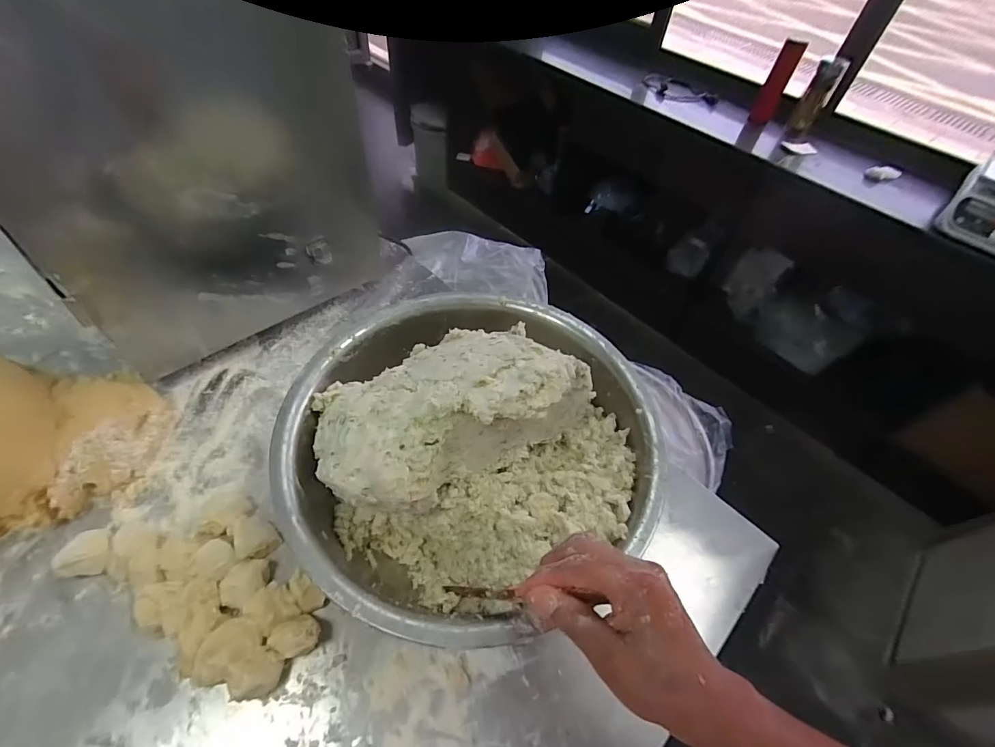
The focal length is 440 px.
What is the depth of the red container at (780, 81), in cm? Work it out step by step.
Edges: (798, 39), (755, 126)
True size ~ 31.4 cm
Size in the image = sqrt((798 - 755)**2 + (126 - 39)**2) = 97 px
Depth = focal length * true size / size in the image = 440 * 31.4 / 97 = 142.4 cm
